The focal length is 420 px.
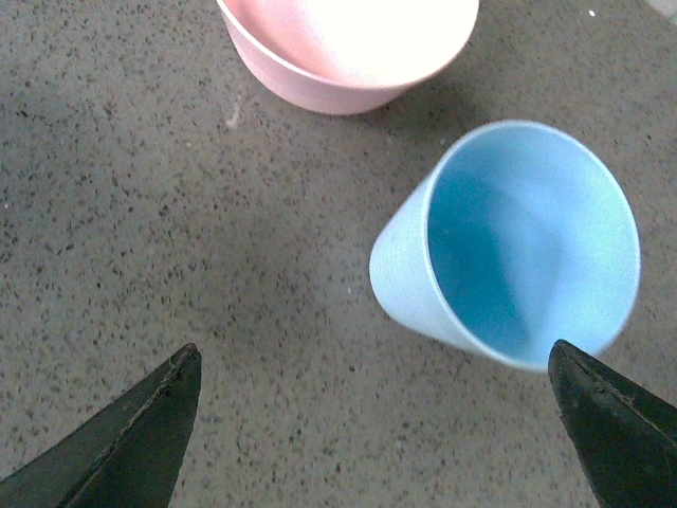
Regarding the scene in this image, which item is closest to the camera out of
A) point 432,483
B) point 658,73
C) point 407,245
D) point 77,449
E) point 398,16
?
point 77,449

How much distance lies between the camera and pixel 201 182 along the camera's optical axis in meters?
0.186

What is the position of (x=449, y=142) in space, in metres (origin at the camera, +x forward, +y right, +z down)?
(0.223, 0.058, -0.062)

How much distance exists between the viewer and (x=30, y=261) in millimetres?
164

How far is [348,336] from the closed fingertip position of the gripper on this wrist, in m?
0.092

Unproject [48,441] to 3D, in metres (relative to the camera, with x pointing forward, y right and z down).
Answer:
(0.155, -0.108, 0.068)

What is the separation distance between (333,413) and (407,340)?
0.048 m

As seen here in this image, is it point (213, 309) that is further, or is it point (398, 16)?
point (398, 16)

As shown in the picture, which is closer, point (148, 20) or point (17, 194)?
point (17, 194)

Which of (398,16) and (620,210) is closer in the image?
(620,210)

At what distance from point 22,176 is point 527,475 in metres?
0.261

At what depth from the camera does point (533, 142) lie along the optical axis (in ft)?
0.457

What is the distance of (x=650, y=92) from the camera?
27.0 cm

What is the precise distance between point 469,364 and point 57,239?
0.189 m

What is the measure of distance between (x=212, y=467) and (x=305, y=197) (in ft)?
0.398

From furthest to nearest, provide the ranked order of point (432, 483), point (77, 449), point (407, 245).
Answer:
point (432, 483)
point (407, 245)
point (77, 449)

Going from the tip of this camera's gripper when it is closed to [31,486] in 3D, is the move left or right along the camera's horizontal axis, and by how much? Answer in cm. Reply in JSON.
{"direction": "left", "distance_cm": 5.1}

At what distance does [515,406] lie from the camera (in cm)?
20.6

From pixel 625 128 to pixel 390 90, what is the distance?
0.592ft

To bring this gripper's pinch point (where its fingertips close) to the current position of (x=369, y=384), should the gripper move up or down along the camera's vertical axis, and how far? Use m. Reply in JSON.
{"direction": "down", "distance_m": 0.034}

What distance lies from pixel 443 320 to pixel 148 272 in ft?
0.399

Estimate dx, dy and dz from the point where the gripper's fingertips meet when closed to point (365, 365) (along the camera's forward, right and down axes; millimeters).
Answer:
(90, 4, 26)

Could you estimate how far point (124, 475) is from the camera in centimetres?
6.9

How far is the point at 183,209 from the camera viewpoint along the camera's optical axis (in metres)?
0.182

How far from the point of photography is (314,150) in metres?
0.203

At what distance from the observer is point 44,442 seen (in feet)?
0.507

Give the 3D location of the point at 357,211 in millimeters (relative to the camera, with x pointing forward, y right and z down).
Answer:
(203, 9, -23)
